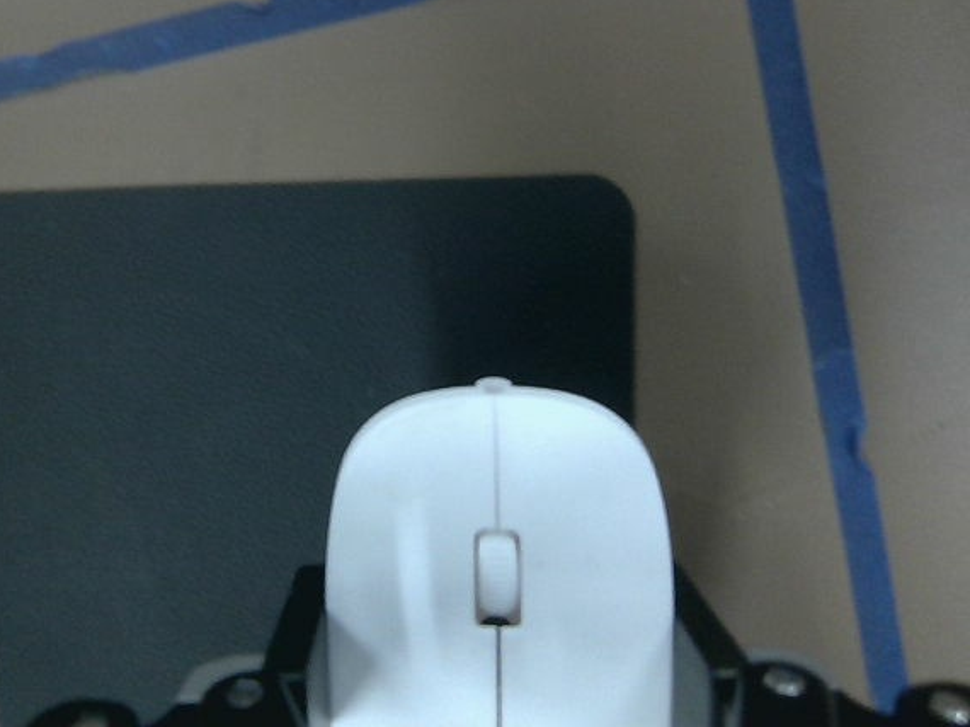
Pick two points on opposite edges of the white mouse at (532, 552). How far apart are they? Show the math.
True size ≈ 5.6 cm
Edge pixels: (327, 552), (669, 552)
Apparent size = 669 - 327 = 342 px
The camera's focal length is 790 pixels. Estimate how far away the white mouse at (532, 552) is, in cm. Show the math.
Depth = focal length * true size / apparent size = 790 * 5.6 / 342 = 12.9 cm
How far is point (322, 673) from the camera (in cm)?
13.1
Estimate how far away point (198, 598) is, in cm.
19.8
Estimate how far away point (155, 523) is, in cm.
19.6
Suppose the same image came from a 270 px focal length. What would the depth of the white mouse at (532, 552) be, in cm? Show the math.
Depth = focal length * true size / apparent size = 270 * 5.6 / 342 = 4.4 cm
